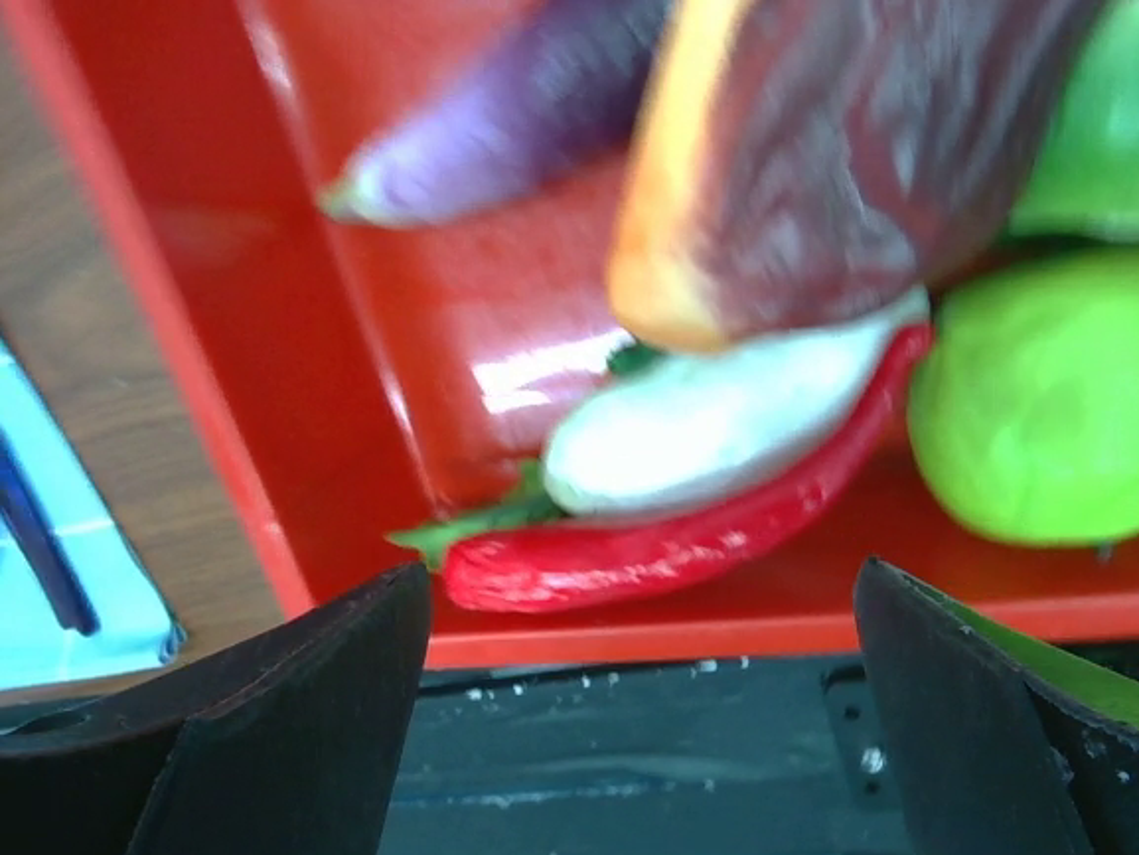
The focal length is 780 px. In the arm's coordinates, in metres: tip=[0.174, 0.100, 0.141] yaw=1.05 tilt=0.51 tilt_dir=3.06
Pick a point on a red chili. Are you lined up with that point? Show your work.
Red chili: at (549, 567)
Where the gripper would land: (704, 445)
Gap right in the picture: about -0.040 m
Gap up in the picture: about -0.033 m
Picture right, in the arm's axes = (cos(yaw), sin(yaw)) = (cos(1.05), sin(1.05)) = (0.498, 0.867)
Picture up, in the arm's axes = (-sin(yaw), cos(yaw)) = (-0.867, 0.498)
Move = gap right * picture right + gap up * picture up = -0.040 * (0.498, 0.867) + (-0.033) * (-0.867, 0.498) = (0.009, -0.051) m
Target = tip + move = (0.174, 0.100) + (0.009, -0.051) = (0.183, 0.049) m
Distance to move = sqrt(0.009^2 + (-0.051)^2) = 0.052 m
Lined up (within 0.02 m)? 0.052 >= 0.02, so no
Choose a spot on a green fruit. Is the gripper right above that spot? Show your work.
Green fruit: at (1080, 389)
Where the gripper would land: (704, 445)
Gap right in the picture: about 0.088 m
Gap up in the picture: about 0.026 m
Picture right, in the arm's axes = (cos(yaw), sin(yaw)) = (cos(1.05), sin(1.05)) = (0.498, 0.867)
Picture up, in the arm's axes = (-sin(yaw), cos(yaw)) = (-0.867, 0.498)
Move = gap right * picture right + gap up * picture up = 0.088 * (0.498, 0.867) + 0.026 * (-0.867, 0.498) = (0.021, 0.089) m
Target = tip + move = (0.174, 0.100) + (0.021, 0.089) = (0.195, 0.189) m
Distance to move = sqrt(0.021^2 + 0.089^2) = 0.091 m
Lined up (within 0.02 m)? 0.091 >= 0.02, so no
